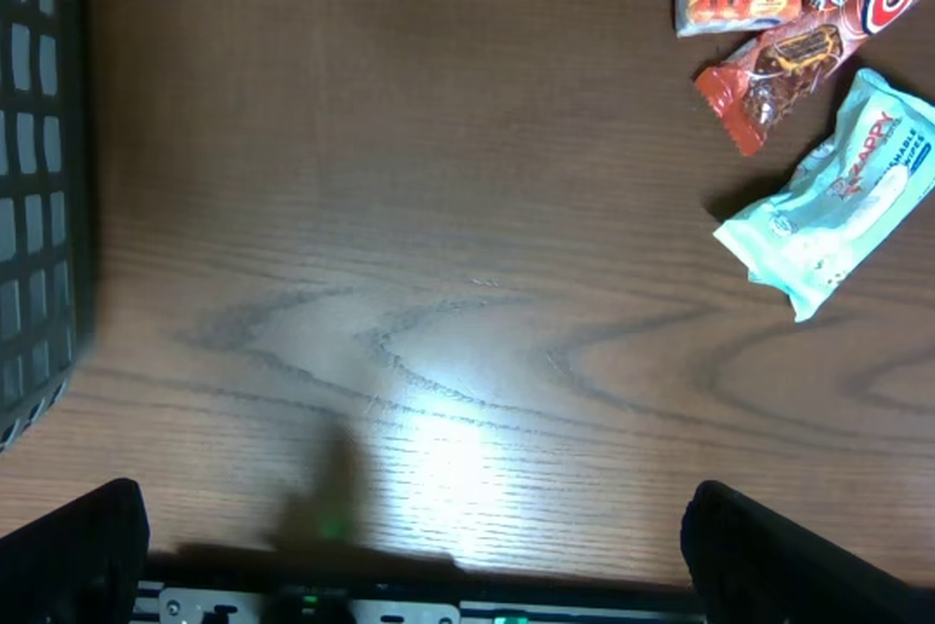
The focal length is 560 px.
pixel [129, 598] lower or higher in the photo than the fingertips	lower
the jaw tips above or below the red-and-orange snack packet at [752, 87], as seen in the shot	below
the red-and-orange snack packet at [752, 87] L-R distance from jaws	right by 18 cm
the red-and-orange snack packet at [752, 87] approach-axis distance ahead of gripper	25 cm
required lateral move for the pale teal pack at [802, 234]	right
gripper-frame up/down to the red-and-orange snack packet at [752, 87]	up by 5 cm
